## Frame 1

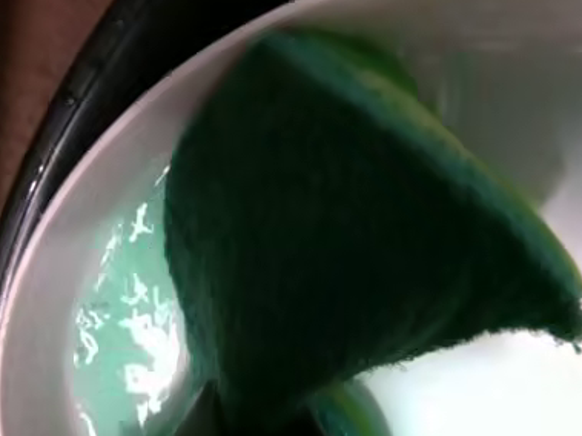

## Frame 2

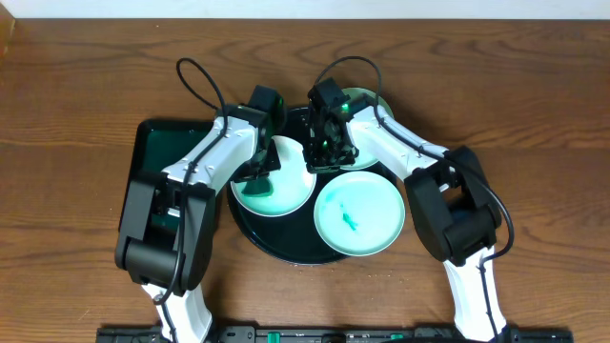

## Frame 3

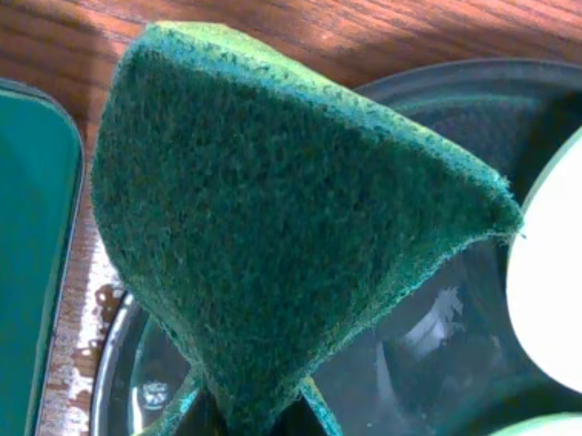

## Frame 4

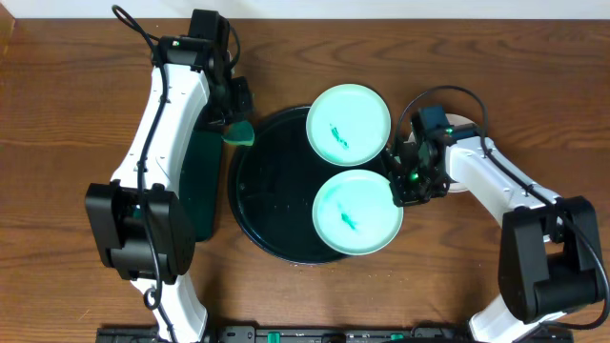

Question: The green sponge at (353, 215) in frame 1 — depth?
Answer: Depth: 8.3 centimeters.

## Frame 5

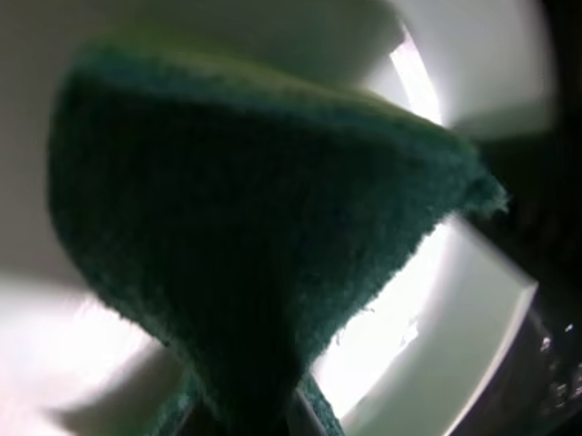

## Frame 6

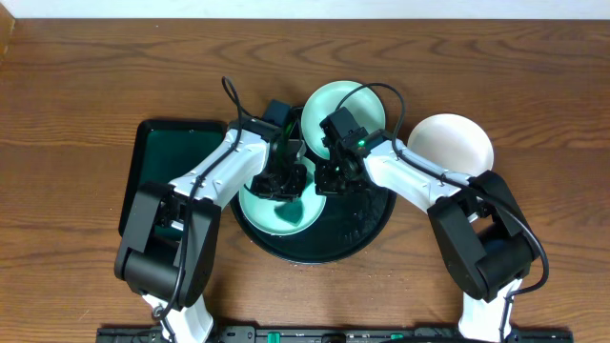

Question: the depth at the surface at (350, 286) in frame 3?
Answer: Close to 7.6 centimeters.

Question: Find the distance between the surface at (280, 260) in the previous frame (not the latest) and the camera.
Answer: About 7.9 centimeters.

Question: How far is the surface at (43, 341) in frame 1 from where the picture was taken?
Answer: I'd say 9.7 centimeters.

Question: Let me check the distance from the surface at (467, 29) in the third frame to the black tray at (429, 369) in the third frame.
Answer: It comes to 17.0 centimeters.

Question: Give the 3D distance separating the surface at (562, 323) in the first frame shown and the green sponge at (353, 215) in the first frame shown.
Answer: Roughly 5.7 centimeters in a straight line.

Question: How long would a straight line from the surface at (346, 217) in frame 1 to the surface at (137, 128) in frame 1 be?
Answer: ~3.8 centimeters

